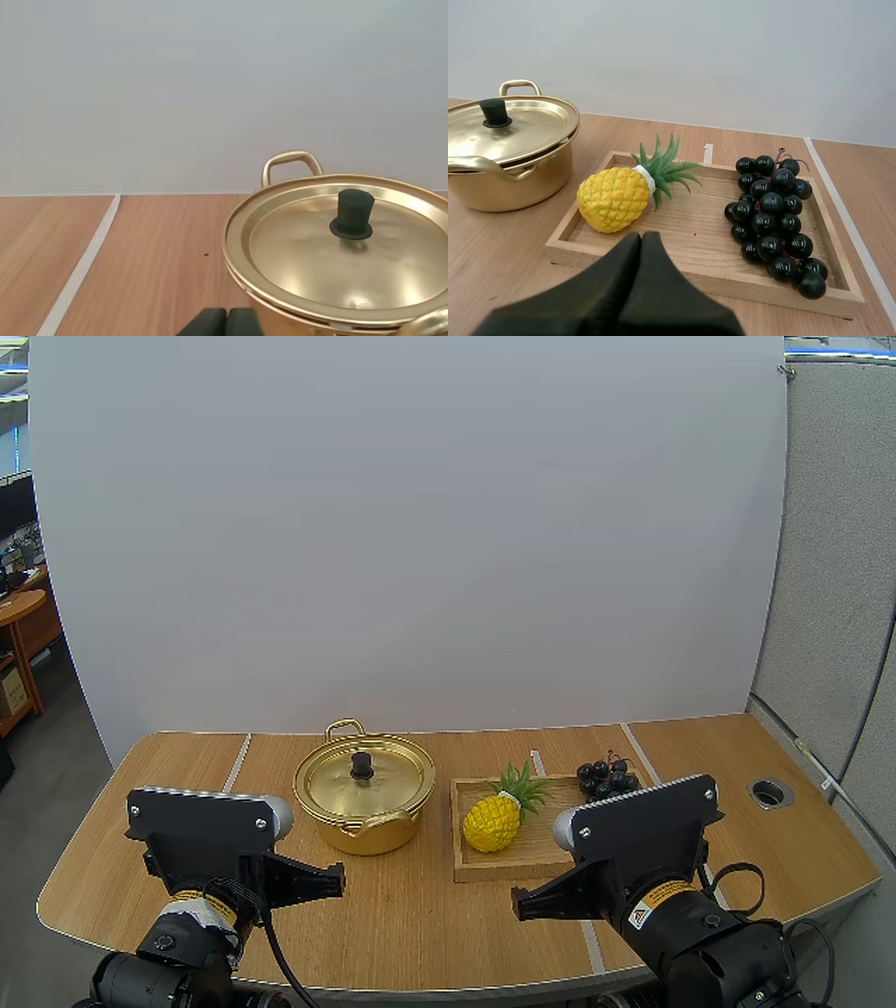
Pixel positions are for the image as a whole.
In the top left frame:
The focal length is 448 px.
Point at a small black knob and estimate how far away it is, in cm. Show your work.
Location: (352, 214)
Endpoints: (350, 239), (353, 189)
Apparent size = sqrt((353 - 350)^2 + (239 - 189)^2) = 50 px
Physical size ≈ 3.2 cm
Depth = focal length * physical size / apparent size = 448 * 3.2 / 50 = 28.7 cm
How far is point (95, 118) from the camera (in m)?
0.453
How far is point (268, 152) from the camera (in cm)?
47.8
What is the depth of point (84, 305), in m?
0.341
